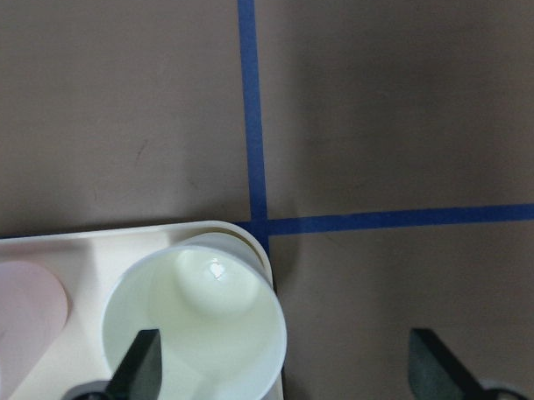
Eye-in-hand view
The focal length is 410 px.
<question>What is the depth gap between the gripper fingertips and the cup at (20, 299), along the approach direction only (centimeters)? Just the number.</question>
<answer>4.4</answer>
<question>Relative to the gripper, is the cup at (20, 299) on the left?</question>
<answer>Yes.</answer>
